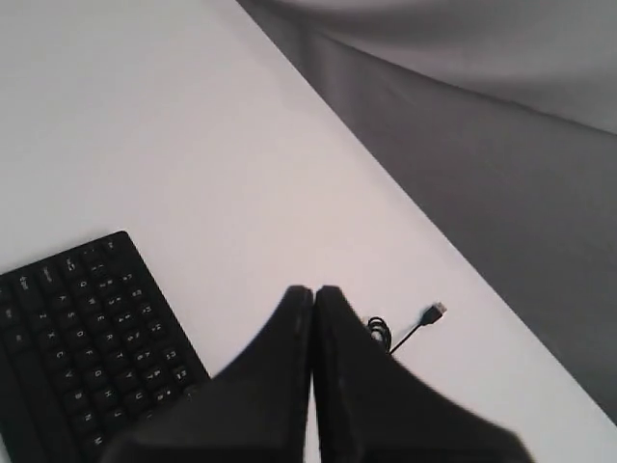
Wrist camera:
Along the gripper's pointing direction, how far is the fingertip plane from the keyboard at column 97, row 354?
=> 233 mm
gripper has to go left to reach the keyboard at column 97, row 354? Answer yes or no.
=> yes
